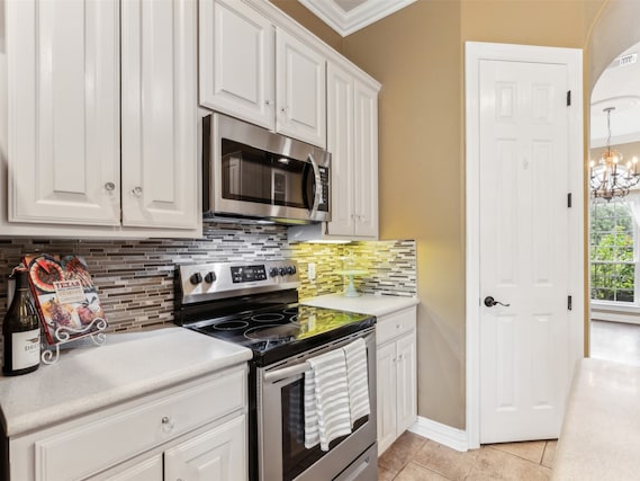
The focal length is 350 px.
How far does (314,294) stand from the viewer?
249 centimetres

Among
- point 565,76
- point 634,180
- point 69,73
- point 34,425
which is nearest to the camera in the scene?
point 34,425

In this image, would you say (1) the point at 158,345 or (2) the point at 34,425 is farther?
(1) the point at 158,345

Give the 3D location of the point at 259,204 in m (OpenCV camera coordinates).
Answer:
(-0.28, -0.17, 1.63)

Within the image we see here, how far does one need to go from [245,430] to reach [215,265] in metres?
0.81

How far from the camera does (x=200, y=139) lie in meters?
1.45

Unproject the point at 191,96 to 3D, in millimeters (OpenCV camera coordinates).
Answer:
(-523, -588, 1419)

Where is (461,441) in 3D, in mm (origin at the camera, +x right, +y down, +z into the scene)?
(882, 1244, 2147)

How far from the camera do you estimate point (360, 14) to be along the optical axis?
260 centimetres

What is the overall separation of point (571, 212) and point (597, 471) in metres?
1.98

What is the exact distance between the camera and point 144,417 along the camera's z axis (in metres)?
0.99

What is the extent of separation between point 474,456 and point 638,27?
2.75m

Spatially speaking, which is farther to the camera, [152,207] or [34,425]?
[152,207]

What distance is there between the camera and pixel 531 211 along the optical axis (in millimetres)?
2184

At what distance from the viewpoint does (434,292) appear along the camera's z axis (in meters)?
2.27

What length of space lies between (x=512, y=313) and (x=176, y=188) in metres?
2.07

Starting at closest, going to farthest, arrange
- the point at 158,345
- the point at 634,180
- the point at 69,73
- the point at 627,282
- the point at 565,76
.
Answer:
1. the point at 69,73
2. the point at 158,345
3. the point at 565,76
4. the point at 634,180
5. the point at 627,282

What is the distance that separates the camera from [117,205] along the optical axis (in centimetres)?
122

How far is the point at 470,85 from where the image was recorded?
7.11 ft

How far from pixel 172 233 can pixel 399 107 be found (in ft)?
5.92

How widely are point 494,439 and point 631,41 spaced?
8.77ft

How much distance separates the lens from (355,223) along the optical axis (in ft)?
7.52
